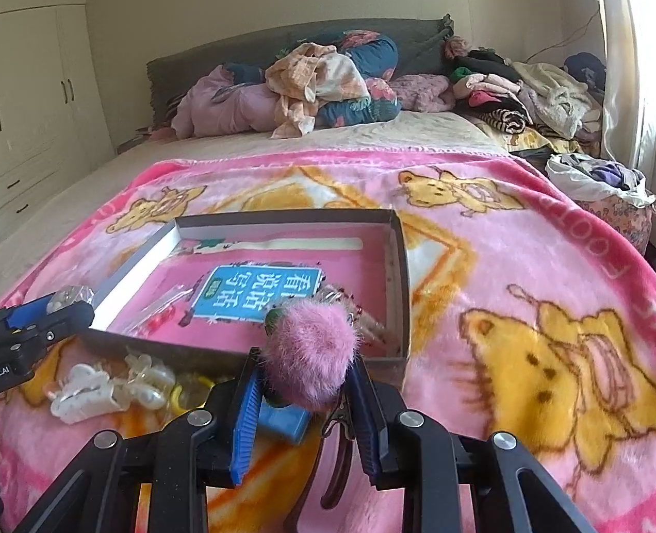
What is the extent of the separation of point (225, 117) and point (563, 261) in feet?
4.479

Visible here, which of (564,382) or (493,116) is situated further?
(493,116)

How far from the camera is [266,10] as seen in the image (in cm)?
169.4

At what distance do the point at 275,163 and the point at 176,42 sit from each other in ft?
7.161

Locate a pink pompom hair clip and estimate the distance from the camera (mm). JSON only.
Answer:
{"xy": [310, 353], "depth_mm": 95}

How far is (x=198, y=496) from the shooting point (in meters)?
0.046

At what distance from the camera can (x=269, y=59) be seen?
170.9 cm

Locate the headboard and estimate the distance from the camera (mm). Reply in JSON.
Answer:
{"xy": [237, 48], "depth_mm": 1712}

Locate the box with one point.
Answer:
[397,271]

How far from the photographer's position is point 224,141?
1179 millimetres

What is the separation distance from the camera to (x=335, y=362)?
96mm

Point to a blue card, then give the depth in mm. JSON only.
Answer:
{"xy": [284, 420], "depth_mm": 175}

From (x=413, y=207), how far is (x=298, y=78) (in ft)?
2.961

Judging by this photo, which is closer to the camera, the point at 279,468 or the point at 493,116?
the point at 279,468

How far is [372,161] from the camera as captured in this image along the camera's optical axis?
0.677 metres

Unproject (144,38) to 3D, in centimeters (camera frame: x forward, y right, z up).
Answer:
(177.8, -145.9, 193.1)

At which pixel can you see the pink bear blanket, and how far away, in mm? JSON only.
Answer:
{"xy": [539, 302], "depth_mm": 266}

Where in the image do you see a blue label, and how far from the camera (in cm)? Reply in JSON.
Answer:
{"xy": [255, 292], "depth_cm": 30.7}

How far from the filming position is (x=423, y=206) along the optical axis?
1.500 feet

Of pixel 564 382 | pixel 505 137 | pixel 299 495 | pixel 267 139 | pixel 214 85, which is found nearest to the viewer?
pixel 299 495

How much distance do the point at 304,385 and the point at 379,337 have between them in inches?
5.50

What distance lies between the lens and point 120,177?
98.8 cm

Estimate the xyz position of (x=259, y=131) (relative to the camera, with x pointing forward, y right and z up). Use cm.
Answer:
(124.9, -28.3, 58.1)
